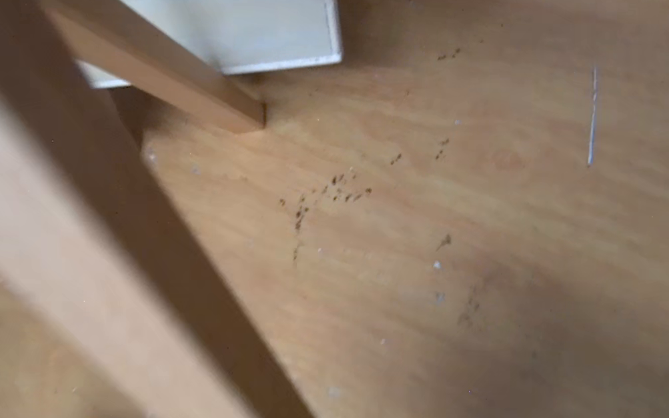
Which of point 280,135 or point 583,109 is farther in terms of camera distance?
point 280,135

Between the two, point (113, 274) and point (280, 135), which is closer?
point (113, 274)

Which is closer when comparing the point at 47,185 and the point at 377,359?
the point at 47,185

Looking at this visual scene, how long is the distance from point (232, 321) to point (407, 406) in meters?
0.133

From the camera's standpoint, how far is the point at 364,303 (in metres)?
0.201

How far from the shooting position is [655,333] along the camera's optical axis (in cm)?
17.5

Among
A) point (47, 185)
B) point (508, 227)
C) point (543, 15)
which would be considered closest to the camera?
point (47, 185)

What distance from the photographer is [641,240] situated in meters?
0.193

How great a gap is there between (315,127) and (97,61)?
0.392 ft

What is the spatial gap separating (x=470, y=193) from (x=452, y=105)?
0.049m

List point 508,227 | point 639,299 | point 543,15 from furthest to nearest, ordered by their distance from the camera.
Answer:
point 543,15
point 508,227
point 639,299

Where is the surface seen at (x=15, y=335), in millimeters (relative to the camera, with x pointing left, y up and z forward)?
(176, -65, 227)

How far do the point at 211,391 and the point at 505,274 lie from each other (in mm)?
162

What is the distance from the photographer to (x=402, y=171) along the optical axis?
0.230 m

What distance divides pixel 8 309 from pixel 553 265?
281 millimetres

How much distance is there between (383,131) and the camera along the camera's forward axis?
0.243 m

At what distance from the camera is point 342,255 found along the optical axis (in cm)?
21.4

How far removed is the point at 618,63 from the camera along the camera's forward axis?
0.235 m

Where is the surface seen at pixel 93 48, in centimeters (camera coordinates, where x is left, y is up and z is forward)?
(8.0, 4.9, 15.0)

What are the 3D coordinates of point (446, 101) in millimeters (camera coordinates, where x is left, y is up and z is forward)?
(-56, 50, 245)

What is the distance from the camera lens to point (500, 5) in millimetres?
268

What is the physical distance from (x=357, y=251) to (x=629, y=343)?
0.112 meters

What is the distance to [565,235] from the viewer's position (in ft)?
0.653
